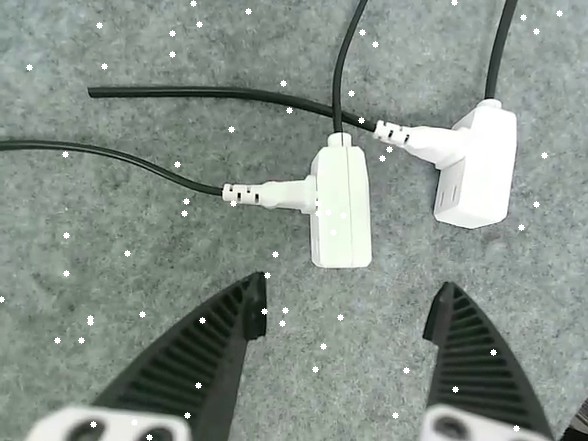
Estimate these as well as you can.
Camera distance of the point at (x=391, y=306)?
Estimated at 193 mm.
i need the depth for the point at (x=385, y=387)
About 191 mm.
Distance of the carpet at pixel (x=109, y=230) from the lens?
It's roughly 183 mm from the lens.
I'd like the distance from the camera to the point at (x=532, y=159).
Depth: 203 mm.
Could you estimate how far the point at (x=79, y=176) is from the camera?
It's 183 mm away.
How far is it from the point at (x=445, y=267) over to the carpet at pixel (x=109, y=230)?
Just about 153 mm.
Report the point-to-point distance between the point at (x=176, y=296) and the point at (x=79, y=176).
Somewhere around 67 mm.
